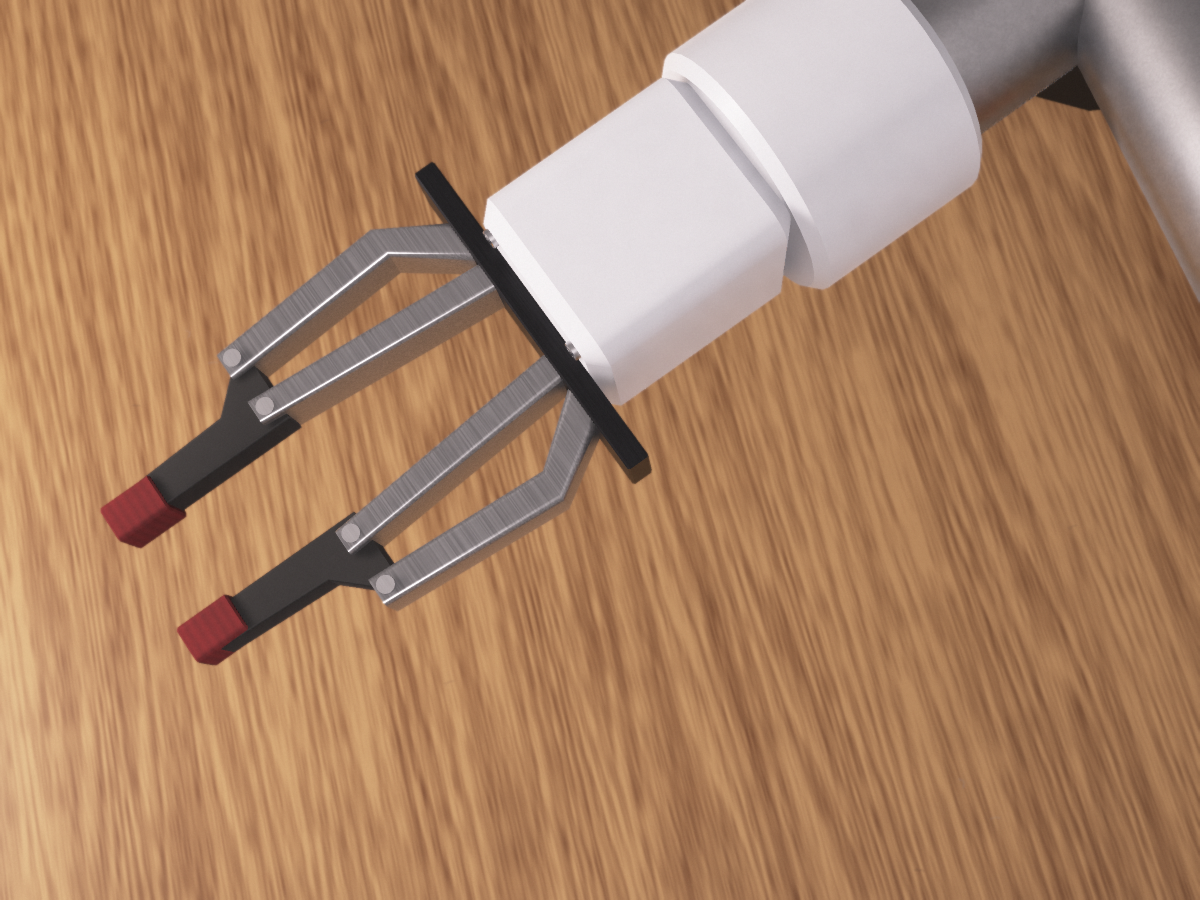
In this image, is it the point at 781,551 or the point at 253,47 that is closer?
the point at 781,551

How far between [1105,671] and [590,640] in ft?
0.66

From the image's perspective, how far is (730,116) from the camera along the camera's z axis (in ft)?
1.18

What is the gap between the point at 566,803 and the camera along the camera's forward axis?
591mm

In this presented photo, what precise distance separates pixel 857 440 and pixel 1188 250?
292mm

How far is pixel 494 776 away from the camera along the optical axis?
59.5 centimetres

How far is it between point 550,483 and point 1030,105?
0.41 metres

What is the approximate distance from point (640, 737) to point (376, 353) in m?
0.27

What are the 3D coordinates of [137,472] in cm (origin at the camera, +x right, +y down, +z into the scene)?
(-18.8, 0.9, 63.4)

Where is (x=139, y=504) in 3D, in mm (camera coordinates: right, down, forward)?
(-111, 13, 378)

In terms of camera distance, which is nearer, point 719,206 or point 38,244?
point 719,206

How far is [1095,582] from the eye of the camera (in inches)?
24.34

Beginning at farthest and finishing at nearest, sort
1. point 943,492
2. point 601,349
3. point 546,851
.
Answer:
point 943,492
point 546,851
point 601,349

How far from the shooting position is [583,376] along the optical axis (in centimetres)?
37.3

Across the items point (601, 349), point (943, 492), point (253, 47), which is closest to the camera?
point (601, 349)

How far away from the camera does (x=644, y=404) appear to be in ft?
2.11

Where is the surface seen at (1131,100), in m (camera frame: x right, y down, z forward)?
(0.123, -0.081, 0.362)

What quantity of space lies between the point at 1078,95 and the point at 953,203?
0.27 m

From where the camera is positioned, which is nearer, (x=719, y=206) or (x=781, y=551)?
(x=719, y=206)

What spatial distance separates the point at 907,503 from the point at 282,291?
0.27 m

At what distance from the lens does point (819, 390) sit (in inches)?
25.38

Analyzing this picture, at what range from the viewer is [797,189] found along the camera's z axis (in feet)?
1.18

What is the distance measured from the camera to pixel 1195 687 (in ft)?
1.98
